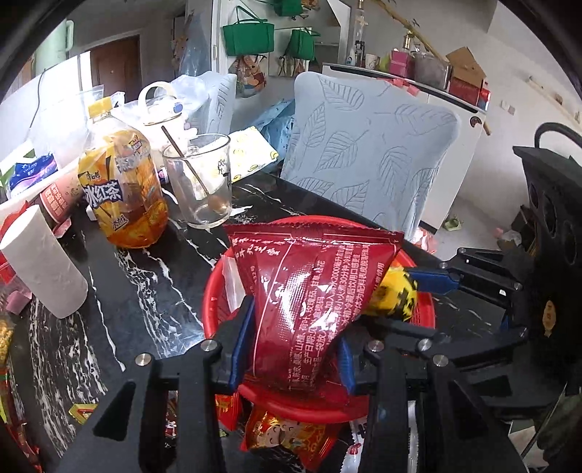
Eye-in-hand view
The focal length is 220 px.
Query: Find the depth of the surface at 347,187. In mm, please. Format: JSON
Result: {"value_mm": 536}
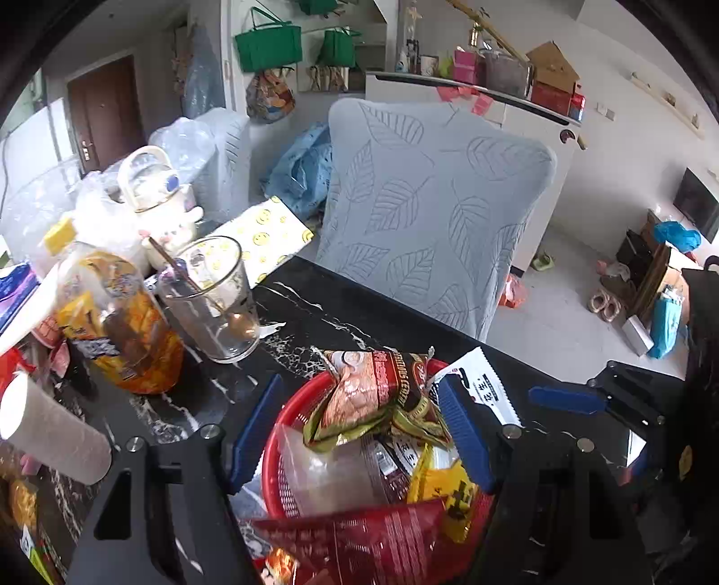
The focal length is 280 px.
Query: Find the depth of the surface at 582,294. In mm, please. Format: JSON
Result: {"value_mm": 1429}
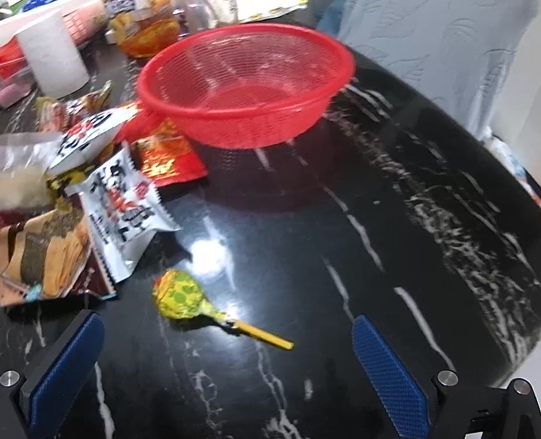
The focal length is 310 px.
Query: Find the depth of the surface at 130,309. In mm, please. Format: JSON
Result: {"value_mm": 163}
